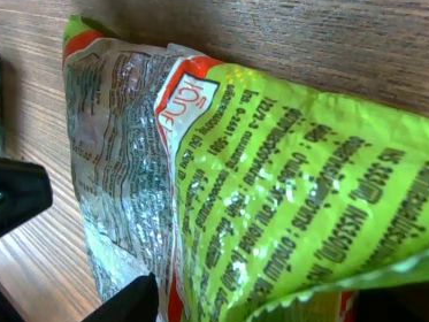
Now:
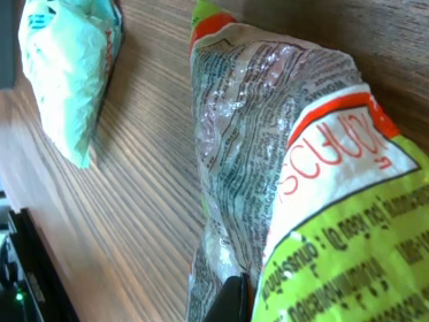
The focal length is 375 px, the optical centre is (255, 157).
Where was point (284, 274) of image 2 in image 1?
moved
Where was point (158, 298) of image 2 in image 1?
[99, 303]
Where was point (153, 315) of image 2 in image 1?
hidden
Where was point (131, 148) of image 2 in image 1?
hidden
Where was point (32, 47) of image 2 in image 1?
out of view
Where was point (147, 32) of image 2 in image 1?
[18, 55]
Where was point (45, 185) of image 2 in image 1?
out of view
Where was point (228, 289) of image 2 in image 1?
on the gripper
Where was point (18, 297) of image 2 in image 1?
out of view
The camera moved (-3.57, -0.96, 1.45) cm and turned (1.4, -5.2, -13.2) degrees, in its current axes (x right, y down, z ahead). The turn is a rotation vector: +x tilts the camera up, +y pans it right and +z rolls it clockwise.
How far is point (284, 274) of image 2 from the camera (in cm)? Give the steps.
In image 1: it moved, so can't triangulate
Depth ~ 6.3 cm
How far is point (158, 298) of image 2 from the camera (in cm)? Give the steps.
In image 1: (99, 303)
Lens distortion: small
With the camera's turn undone = (99, 303) rotated by (-1.4, 5.2, 13.2) degrees = (107, 273)
Shift in x = 107 - 158 = -51 px
Pixels from centre = 107 - 255 = -148 px
Depth = (focal length * move right - pixels from centre * move ahead) / shift = (375 * (-3.57) - (-148) * 1.45) / (-51) = (-1338.75 - (-214.6)) / (-51) = -1124.15 / (-51) = 22.0 cm
